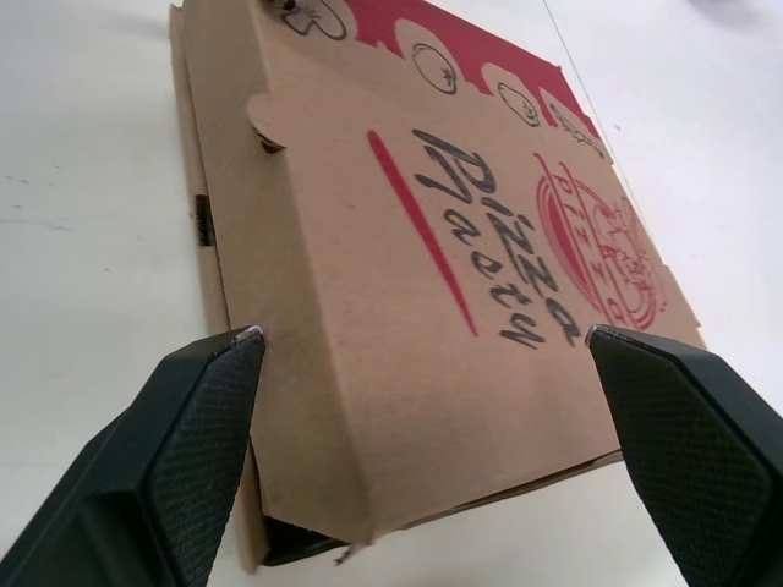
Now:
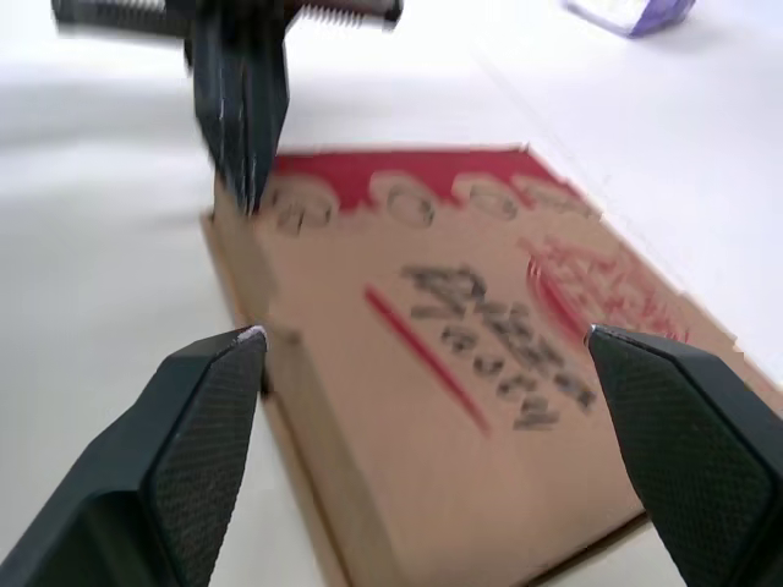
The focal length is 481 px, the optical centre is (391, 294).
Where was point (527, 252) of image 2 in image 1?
[542, 167]
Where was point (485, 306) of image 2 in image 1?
[492, 202]
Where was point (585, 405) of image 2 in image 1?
[571, 335]
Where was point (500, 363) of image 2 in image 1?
[497, 266]
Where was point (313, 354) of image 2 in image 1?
[295, 176]
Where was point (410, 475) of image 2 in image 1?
[383, 349]
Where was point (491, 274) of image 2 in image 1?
[503, 173]
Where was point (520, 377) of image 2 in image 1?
[514, 286]
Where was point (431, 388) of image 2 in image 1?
[422, 263]
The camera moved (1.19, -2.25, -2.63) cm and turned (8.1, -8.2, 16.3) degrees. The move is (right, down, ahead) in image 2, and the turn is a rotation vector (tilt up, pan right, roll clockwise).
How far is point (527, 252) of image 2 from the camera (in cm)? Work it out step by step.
In image 1: (542, 167)
Lens distortion: small
Corrected for the turn = (542, 167) rotated by (-8.1, 8.2, -16.3) degrees = (580, 185)
Shift in y = 185 - 252 = -67 px
Pixels from centre = 185 - 294 = -109 px
Depth = (focal length * move down - pixels from centre * move ahead) / shift = (481 * (-2.25) - (-109) * (-2.63)) / (-67) = (-1082.25 - 286.67) / (-67) = -1368.92 / (-67) = 20.4 cm
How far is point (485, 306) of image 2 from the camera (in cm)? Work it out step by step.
In image 1: (492, 202)
Lens distortion: small
Corrected for the turn = (492, 202) rotated by (-8.1, 8.2, -16.3) degrees = (541, 233)
Shift in y = 233 - 306 = -73 px
Pixels from centre = 233 - 294 = -61 px
Depth = (focal length * move down - pixels from centre * move ahead) / shift = (481 * (-2.25) - (-61) * (-2.63)) / (-73) = (-1082.25 - 160.43) / (-73) = -1242.68 / (-73) = 17.0 cm
